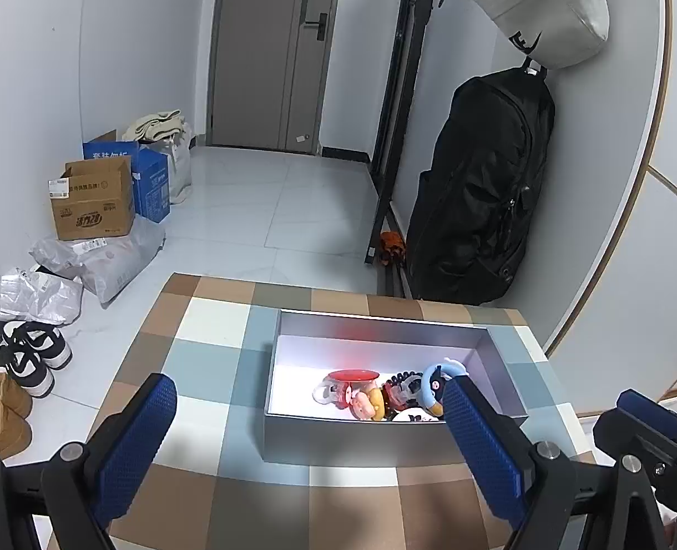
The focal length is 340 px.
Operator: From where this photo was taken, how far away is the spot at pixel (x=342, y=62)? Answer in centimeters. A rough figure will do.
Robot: The spot at pixel (x=342, y=62) appears at a camera distance of 207 centimeters.
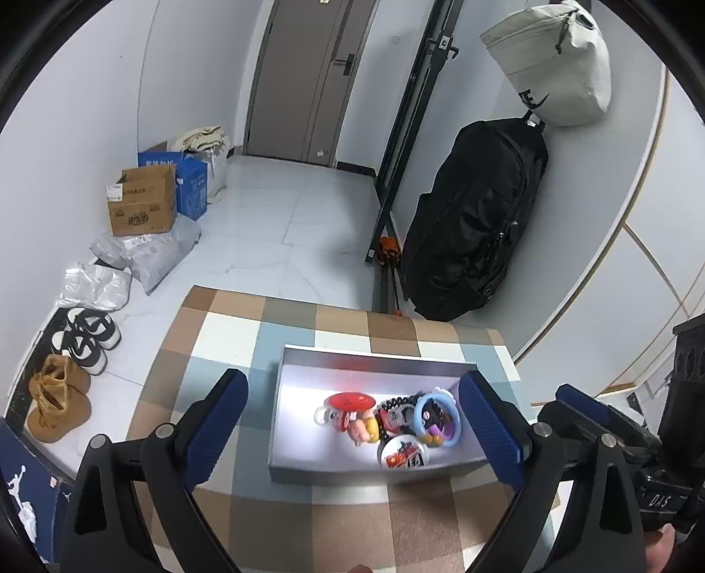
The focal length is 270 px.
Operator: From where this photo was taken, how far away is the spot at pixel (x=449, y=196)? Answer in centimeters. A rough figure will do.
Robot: The spot at pixel (x=449, y=196) appears at a camera distance of 49 centimeters.
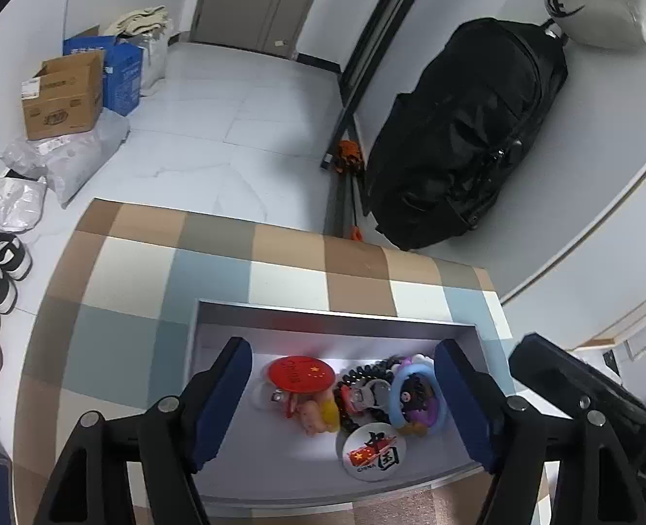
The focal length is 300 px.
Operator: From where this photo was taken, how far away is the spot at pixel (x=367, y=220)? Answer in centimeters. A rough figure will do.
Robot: The spot at pixel (x=367, y=220) appears at a camera distance of 90 centimeters.
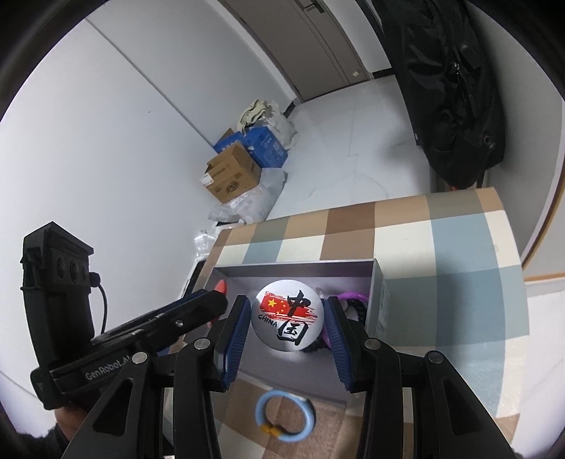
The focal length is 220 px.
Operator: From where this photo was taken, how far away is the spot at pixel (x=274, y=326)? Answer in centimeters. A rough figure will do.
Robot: The spot at pixel (x=274, y=326) appears at a camera distance of 12 centimeters.
